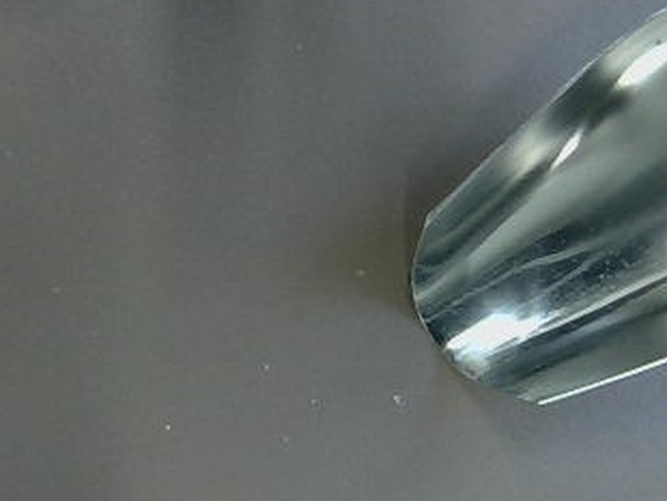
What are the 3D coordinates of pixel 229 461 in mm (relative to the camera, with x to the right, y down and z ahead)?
(-34, 68, 316)

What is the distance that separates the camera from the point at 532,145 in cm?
31.5

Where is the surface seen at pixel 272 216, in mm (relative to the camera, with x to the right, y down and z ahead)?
(-20, -11, 329)

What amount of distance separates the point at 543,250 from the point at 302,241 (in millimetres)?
76

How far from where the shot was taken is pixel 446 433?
328 mm

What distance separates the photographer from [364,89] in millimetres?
338

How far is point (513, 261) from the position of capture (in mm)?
319

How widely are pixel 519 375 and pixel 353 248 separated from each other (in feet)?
0.220

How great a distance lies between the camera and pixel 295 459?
320mm

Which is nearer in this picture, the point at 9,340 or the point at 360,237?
the point at 9,340

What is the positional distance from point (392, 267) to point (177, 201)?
74 millimetres

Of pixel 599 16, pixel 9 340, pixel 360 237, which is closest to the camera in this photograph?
pixel 9 340

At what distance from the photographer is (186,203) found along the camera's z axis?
0.325 meters

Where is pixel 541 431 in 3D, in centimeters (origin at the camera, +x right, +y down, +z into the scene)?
(6.8, 6.0, 33.2)

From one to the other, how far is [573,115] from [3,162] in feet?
0.591

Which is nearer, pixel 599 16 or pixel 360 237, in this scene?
pixel 360 237

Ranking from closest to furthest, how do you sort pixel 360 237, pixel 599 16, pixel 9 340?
pixel 9 340
pixel 360 237
pixel 599 16

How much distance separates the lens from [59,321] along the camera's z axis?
0.314 m

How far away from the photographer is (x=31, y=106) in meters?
0.322

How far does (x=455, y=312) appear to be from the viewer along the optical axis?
32.3cm

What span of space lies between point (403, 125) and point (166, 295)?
9.7 centimetres

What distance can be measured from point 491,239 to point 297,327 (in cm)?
6.7
